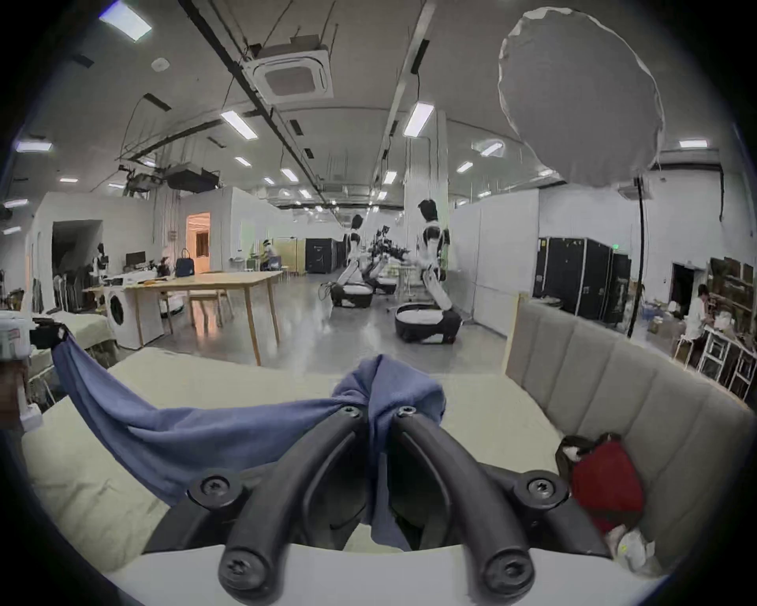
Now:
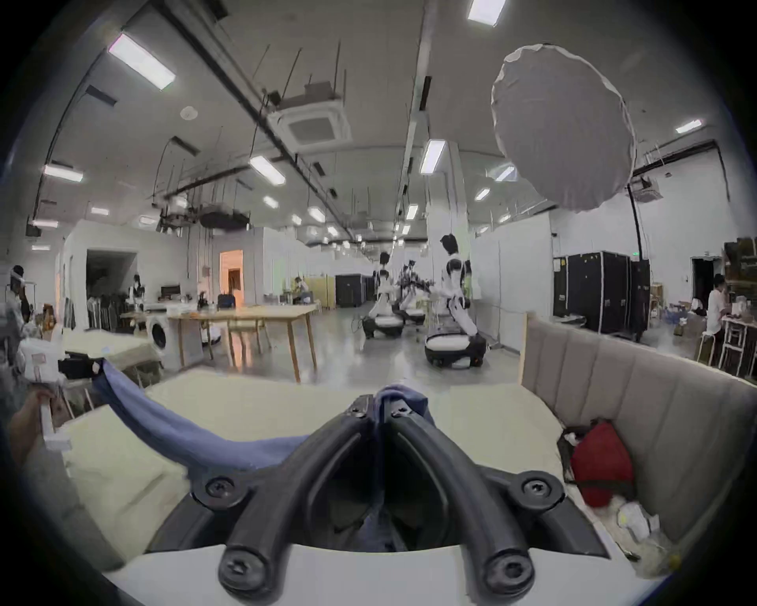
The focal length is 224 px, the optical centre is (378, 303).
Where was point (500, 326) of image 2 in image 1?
[474, 301]
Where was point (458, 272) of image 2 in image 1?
[435, 241]
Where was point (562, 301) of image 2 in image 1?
[538, 282]
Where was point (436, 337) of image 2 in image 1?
[408, 309]
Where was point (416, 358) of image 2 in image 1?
[385, 329]
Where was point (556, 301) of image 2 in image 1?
[535, 282]
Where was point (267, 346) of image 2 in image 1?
[229, 315]
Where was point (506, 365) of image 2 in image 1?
[481, 345]
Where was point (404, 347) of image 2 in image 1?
[373, 318]
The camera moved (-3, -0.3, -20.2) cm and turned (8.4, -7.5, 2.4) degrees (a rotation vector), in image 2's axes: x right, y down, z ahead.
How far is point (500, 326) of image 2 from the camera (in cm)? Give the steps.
Same point in image 1: (474, 301)
Lens distortion: too large to triangulate
Depth ≈ 298.5 cm
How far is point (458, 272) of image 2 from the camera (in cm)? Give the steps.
Same point in image 1: (435, 241)
Lens distortion: small
Corrected for the turn = (435, 241) rotated by (-8.4, 7.5, -2.4) degrees = (463, 270)
Disparity in x = 463 - 458 = 5 px, too small to triangulate
Depth ≈ 227.4 cm
